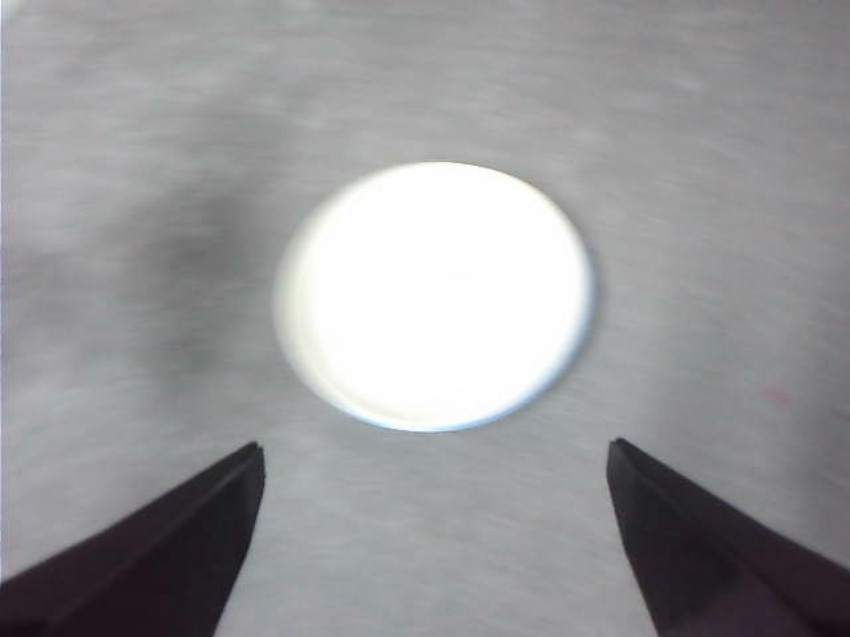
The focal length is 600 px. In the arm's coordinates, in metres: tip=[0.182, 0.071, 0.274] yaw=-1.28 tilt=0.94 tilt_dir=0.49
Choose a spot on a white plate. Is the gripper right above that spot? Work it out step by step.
White plate: pixel (434, 285)
Spot straight below the gripper: (552, 598)
Error right in the image ≈ -0.063 m
Error up in the image ≈ 0.207 m
Image right, in the arm's axes = (cos(yaw), sin(yaw)) = (cos(-1.28), sin(-1.28)) = (0.287, -0.958)
Image up, in the arm's axes = (-sin(yaw), cos(yaw)) = (0.958, 0.287)
Move = error right · image right + error up · image up = -0.063 · (0.287, -0.958) + 0.207 · (0.958, 0.287) = (0.180, 0.120) m
Goal = tip + move = (0.182, 0.071) + (0.180, 0.120) = (0.362, 0.191) m
Length of the move = √(0.180² + 0.120²) = 0.216 m
Lined up (within 0.02 m)? 0.216 ≥ 0.02, so no
